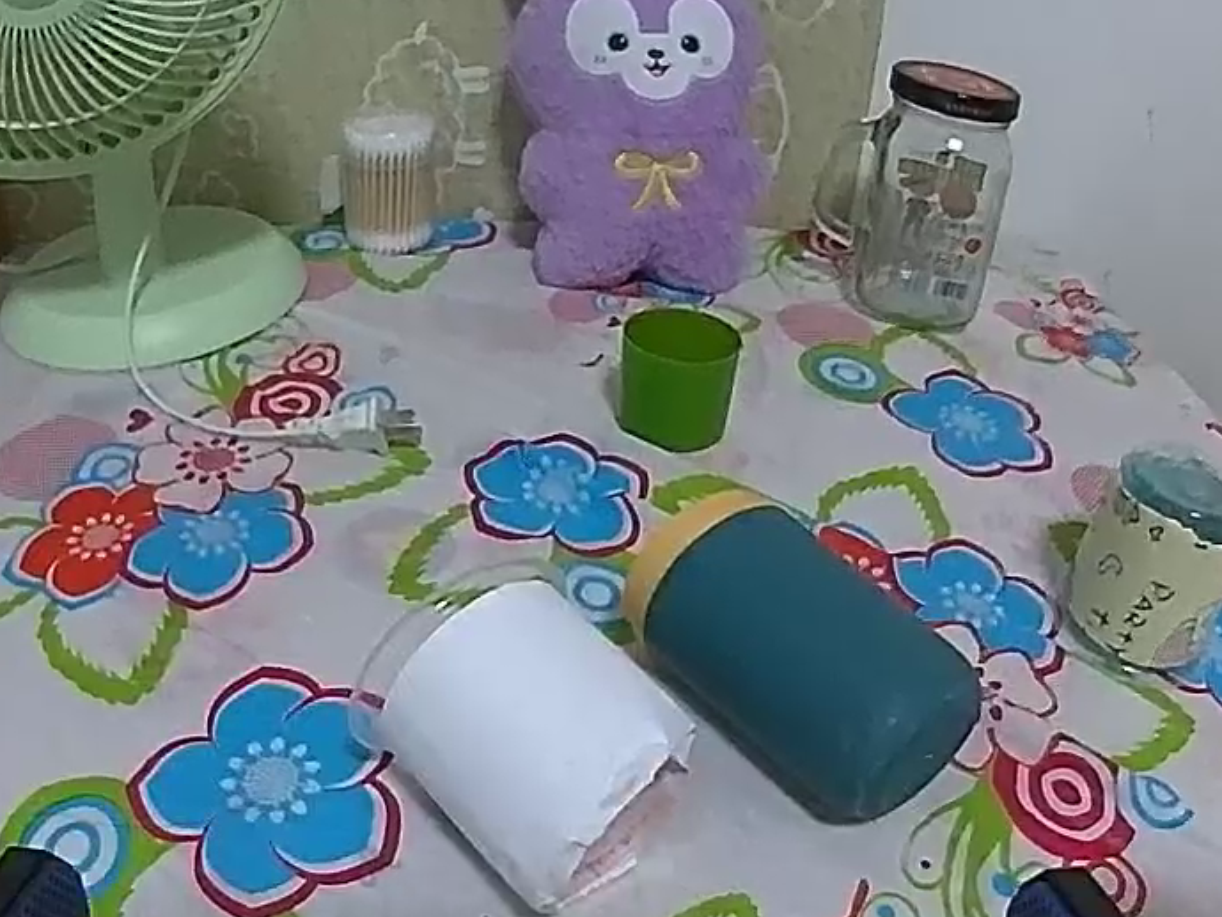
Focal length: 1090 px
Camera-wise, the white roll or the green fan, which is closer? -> The white roll is nearer the lens.
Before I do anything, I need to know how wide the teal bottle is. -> Probably around 67 millimetres.
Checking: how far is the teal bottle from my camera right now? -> Roughly 319 millimetres.
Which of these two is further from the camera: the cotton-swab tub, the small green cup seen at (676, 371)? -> The cotton-swab tub is more distant.
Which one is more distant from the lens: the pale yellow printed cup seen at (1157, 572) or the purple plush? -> The purple plush sits farther back.
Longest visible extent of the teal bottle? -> Looks like 121 millimetres.
